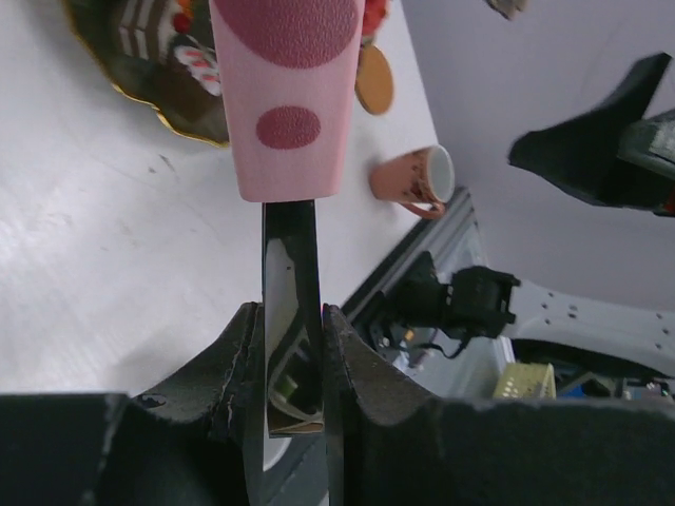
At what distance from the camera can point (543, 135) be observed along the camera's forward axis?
11.95 inches

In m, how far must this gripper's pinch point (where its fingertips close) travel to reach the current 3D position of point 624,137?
0.174

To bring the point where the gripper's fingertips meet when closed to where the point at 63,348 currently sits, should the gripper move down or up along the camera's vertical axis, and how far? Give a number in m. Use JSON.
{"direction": "down", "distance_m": 0.045}

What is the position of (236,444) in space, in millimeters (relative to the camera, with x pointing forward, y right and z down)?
(84, -19, 36)

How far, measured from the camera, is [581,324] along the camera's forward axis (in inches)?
20.96

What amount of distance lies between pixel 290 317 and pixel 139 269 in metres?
0.263

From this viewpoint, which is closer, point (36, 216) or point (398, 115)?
point (36, 216)

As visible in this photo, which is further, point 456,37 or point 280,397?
point 456,37

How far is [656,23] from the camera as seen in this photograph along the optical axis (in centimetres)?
59.2

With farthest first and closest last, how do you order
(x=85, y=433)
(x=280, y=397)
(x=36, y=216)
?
1. (x=36, y=216)
2. (x=280, y=397)
3. (x=85, y=433)

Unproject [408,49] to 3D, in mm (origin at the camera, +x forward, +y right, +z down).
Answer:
(698, 105, -307)

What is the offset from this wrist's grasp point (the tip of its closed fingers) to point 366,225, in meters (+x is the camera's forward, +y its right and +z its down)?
(0.445, 0.049, -0.055)

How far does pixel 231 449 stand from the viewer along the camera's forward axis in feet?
0.258

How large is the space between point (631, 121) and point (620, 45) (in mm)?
408

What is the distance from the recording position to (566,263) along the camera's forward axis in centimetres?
82.5

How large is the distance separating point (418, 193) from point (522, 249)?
1.254 ft

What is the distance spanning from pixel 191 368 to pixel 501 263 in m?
0.862

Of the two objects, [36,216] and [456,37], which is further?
[456,37]

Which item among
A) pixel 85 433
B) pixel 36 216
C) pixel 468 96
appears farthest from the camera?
pixel 468 96

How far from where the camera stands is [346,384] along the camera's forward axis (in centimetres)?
8.3

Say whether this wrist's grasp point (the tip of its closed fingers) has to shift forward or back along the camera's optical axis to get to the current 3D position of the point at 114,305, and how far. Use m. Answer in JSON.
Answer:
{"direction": "forward", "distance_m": 0.175}

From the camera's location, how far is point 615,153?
0.999 ft

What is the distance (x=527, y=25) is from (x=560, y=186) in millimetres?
451

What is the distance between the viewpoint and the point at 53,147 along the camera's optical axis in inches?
11.51

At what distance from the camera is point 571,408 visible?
34mm

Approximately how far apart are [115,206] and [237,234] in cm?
11.9

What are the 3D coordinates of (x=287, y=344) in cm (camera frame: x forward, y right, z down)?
(11.6, -1.3, 2.3)
